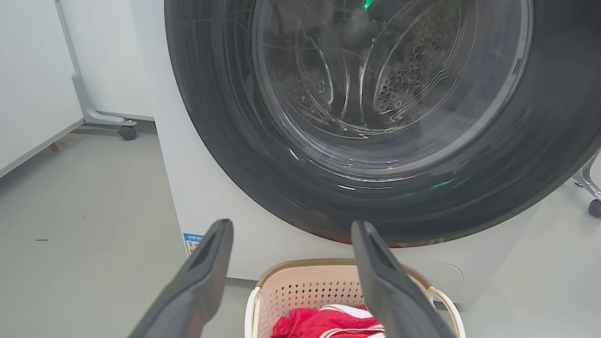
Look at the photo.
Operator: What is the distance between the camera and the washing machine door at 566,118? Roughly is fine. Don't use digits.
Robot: Three hundred twenty-one millimetres
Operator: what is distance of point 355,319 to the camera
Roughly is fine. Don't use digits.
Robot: Four hundred eighteen millimetres
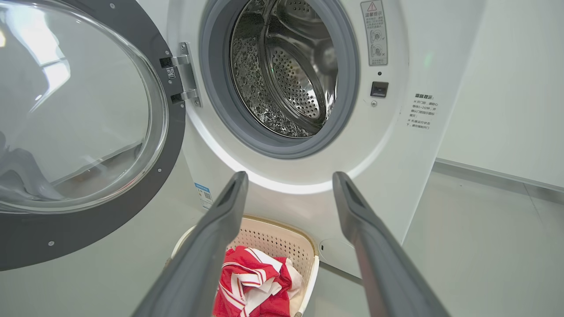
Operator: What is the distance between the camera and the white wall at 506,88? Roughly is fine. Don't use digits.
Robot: Six hundred eleven millimetres
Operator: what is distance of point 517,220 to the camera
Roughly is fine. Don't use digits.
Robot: Six hundred thirty-nine millimetres
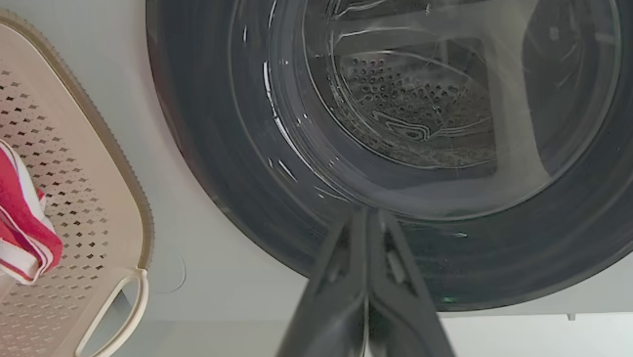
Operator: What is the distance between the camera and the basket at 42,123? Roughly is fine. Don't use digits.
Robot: Four hundred thirty-five millimetres
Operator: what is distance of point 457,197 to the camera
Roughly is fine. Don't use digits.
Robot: Four hundred forty-three millimetres
